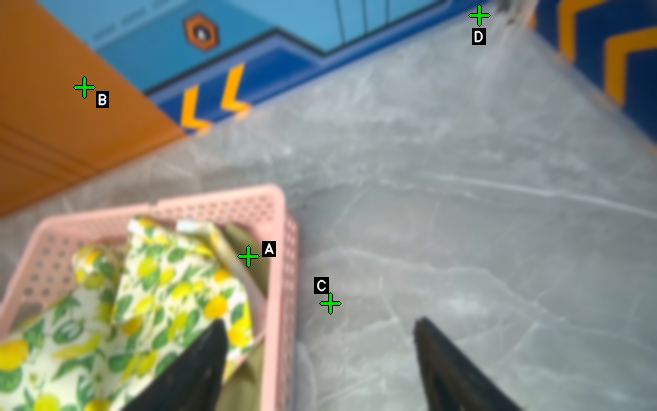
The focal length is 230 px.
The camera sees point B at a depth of thirteen inches.
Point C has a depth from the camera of ten inches.
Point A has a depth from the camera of eleven inches.
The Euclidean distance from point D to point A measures eighteen inches.
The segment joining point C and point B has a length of eighteen inches.
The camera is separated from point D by thirteen inches.
